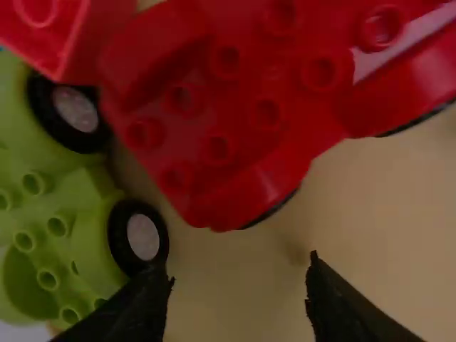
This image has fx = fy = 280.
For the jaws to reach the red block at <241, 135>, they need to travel zero centimetres to the right, five centimetres up and zero centimetres forward.
